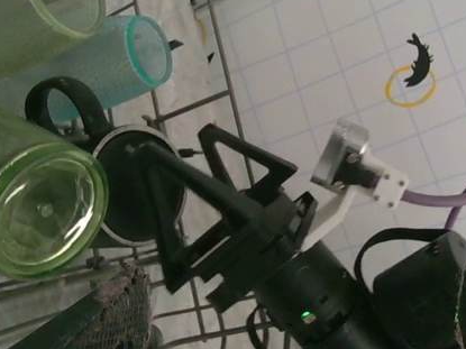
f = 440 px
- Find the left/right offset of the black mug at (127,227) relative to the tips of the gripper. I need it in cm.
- 10.9 centimeters left
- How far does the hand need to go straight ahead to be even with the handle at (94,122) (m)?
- 0.180 meters
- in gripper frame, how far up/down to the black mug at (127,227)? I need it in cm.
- 10.3 centimeters down
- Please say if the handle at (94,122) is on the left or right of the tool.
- left
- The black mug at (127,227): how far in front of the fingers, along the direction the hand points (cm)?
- 14.6 centimeters
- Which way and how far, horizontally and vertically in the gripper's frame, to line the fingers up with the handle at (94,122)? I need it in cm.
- 13.2 centimeters left and 4.7 centimeters down
